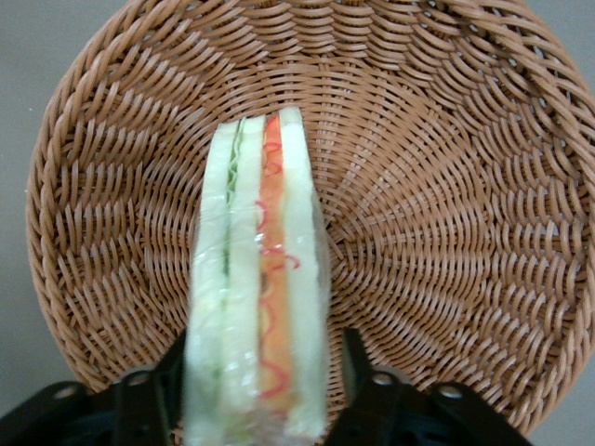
I'd like to know the distance between the basket at <446, 186> and the sandwich at <256, 279>. Answer in a sentence. -> Taking depth into account, the basket at <446, 186> and the sandwich at <256, 279> are 4.9 in apart.
Depth of the basket at <446, 186> from the viewer? Answer in a sentence. -> By my estimate, the basket at <446, 186> is 7.9 in from the camera.
Tell me the distance between the camera and the sandwich at <256, 279>. Answer in a sentence. -> In this image, the depth of the sandwich at <256, 279> is roughly 5.5 in.
Point <195, 13> and point <181, 185>: distance? Answer in a sentence. -> Taking depth into account, point <195, 13> and point <181, 185> are 3.7 in apart.
Is the gap between the camera and point <357, 14> smaller than 10 in? -> Yes
Report the depth value at point <454, 242>. Answer in a sentence. -> By my estimate, point <454, 242> is 8.1 in from the camera.
